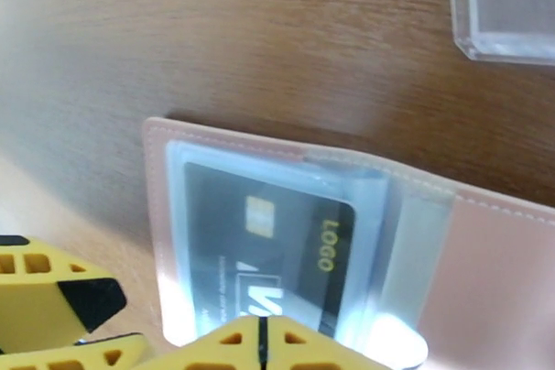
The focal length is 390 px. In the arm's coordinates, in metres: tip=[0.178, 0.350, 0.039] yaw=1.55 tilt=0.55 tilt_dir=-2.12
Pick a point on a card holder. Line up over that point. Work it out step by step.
Card holder: pixel (516, 288)
Spot straight below the gripper: (314, 282)
Offset right in the picture ≈ 0.059 m
Offset up in the picture ≈ 0.008 m
Picture right, in the arm's axes = (cos(yaw), sin(yaw)) = (cos(1.55), sin(1.55)) = (0.021, 1.000)
Picture up, in the arm's axes = (-sin(yaw), cos(yaw)) = (-1.000, 0.021)
Move = offset right × picture right + offset up × picture up = 0.059 × (0.021, 1.000) + 0.008 × (-1.000, 0.021) = (-0.007, 0.059) m
Goal = tip + move = (0.178, 0.350) + (-0.007, 0.059) = (0.171, 0.409) m
Length of the move = √((-0.007)² + 0.059²) = 0.059 m
Already lined up (within 0.02 m)? 0.059 ≥ 0.02, so no
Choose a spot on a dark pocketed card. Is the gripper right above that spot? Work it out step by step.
Dark pocketed card: pixel (267, 244)
Spot straight below the gripper: (314, 282)
Offset right in the picture ≈ -0.016 m
Offset up in the picture ≈ 0.009 m
Picture right, in the arm's axes = (cos(yaw), sin(yaw)) = (cos(1.55), sin(1.55)) = (0.021, 1.000)
Picture up, in the arm's axes = (-sin(yaw), cos(yaw)) = (-1.000, 0.021)
Move = offset right × picture right + offset up × picture up = -0.016 × (0.021, 1.000) + 0.009 × (-1.000, 0.021) = (-0.009, -0.016) m
Goal = tip + move = (0.178, 0.350) + (-0.009, -0.016) = (0.169, 0.334) m
Length of the move = √((-0.009)² + (-0.016)²) = 0.018 m
Lined up (within 0.02 m)? 0.018 < 0.02, so yes
